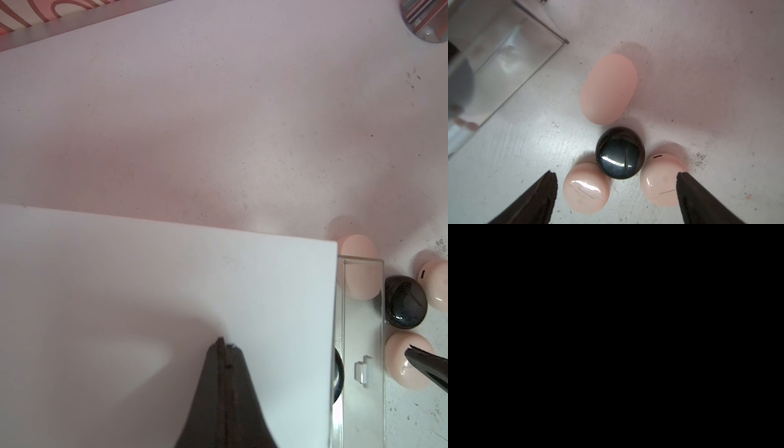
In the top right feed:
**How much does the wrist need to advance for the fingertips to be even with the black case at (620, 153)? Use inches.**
1.3

